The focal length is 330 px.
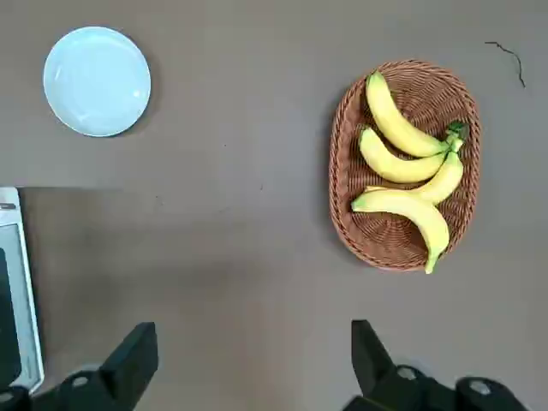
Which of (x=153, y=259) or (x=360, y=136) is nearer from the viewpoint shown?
(x=360, y=136)

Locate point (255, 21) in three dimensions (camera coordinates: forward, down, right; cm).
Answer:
(58.0, -32.6, -3.4)

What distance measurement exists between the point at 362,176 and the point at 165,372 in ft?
1.716

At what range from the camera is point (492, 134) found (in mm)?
599

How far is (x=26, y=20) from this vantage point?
1.896 feet

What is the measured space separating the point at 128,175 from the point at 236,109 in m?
0.231

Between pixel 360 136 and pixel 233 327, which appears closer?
pixel 360 136

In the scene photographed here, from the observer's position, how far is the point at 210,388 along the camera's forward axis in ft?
2.088

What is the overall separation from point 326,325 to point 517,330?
1.205 feet

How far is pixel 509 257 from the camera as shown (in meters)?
0.619

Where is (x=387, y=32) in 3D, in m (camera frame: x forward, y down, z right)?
(0.583, -0.310, 0.199)

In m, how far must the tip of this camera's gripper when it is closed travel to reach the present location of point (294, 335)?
0.512

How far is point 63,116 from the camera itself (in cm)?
57.6

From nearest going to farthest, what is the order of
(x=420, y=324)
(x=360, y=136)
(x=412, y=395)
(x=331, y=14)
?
(x=412, y=395)
(x=360, y=136)
(x=331, y=14)
(x=420, y=324)

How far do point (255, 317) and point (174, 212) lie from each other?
248 millimetres

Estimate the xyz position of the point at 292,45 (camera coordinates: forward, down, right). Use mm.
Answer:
(584, -285, 31)

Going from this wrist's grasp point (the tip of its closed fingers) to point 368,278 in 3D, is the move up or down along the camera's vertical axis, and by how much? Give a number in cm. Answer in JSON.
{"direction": "down", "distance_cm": 8.0}

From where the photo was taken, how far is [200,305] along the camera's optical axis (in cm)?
62.3

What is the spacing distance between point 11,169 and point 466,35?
2.796 feet

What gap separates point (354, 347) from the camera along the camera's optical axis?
0.132 metres

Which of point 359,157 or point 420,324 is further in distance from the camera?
point 420,324

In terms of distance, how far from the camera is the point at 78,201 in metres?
0.605

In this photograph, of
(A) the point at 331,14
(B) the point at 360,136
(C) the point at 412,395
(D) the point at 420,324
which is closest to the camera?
(C) the point at 412,395

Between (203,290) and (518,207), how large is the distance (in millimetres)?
607

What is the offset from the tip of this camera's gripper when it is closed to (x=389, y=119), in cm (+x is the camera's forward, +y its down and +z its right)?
(37.4, -19.5, 19.1)

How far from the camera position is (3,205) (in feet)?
1.771

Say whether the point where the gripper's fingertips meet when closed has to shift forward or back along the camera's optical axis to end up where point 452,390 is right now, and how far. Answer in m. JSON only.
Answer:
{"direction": "back", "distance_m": 0.058}
